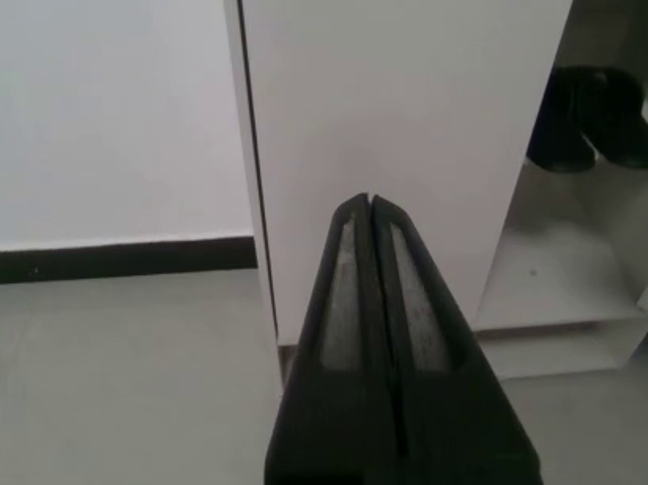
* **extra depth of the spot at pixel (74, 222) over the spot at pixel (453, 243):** 312 millimetres
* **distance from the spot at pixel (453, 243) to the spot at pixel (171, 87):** 467 millimetres
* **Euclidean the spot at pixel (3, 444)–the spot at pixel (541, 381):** 843 millimetres
